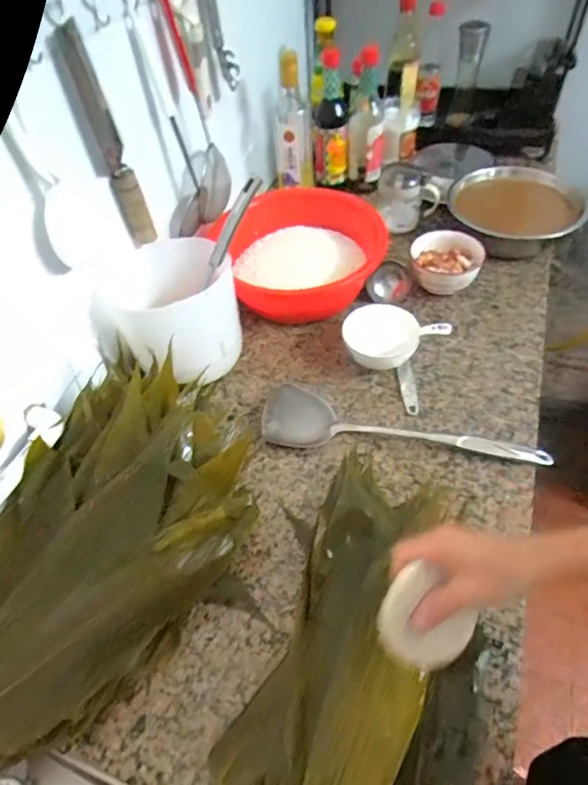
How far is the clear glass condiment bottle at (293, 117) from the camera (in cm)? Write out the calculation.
Edge pixels: (288, 48), (295, 186)
Physical size: about 25.4 cm
Apparent size = sqrt((295 - 288)^2 + (186 - 48)^2) = 138 px
Focal length: about 480 px
Distance = focal length * physical size / apparent size = 480 * 25.4 / 138 = 88.3 cm
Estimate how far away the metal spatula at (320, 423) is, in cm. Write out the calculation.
Edge pixels: (269, 391), (550, 466)
Physical size: about 38.1 cm
Apparent size = sqrt((550 - 269)^2 + (466 - 391)^2) = 291 px
Distance = focal length * physical size / apparent size = 480 * 38.1 / 291 = 62.8 cm
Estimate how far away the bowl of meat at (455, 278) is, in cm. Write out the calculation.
Edge pixels: (410, 256), (486, 256)
Physical size: about 12.4 cm
Apparent size = 486 - 410 = 76 px
Distance = focal length * physical size / apparent size = 480 * 12.4 / 76 = 78.3 cm
